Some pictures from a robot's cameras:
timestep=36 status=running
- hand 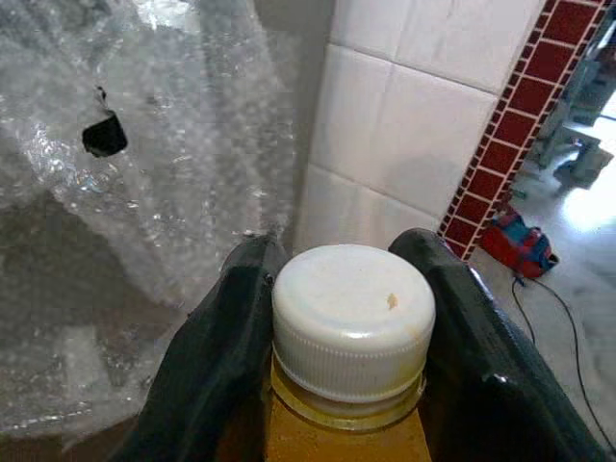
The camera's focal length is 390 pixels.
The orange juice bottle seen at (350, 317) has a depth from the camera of 6.2 cm.
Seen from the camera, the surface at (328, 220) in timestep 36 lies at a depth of 84.4 cm.
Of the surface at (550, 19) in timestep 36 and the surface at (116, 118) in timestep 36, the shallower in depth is the surface at (116, 118) in timestep 36.
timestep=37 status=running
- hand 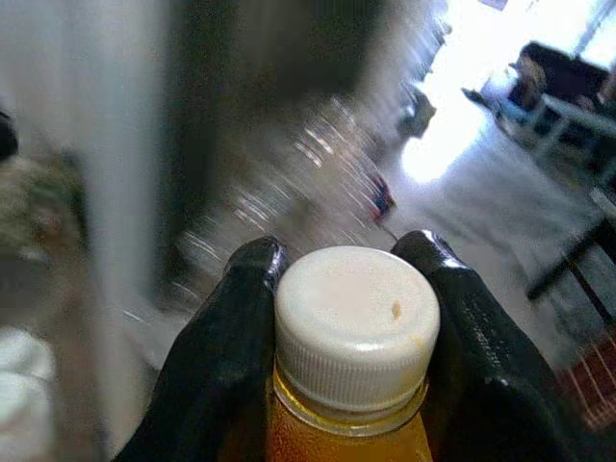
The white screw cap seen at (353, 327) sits 6.2 cm from the camera.
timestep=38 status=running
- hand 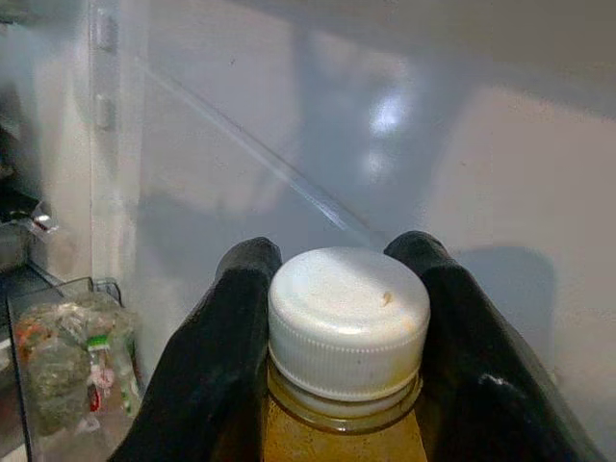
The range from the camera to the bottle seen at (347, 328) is 6.1 cm.
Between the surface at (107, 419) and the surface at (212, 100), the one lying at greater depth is the surface at (107, 419).
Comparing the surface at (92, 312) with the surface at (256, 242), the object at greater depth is the surface at (92, 312).
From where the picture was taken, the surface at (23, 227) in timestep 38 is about 56.5 cm away.
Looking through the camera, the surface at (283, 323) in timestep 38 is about 6.4 cm away.
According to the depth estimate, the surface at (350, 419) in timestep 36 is 6.6 cm from the camera.
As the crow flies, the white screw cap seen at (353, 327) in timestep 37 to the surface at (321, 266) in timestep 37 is 1.5 cm.
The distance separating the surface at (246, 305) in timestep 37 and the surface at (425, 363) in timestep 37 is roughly 3.1 cm.
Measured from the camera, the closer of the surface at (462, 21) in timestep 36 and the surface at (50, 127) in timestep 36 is the surface at (50, 127) in timestep 36.
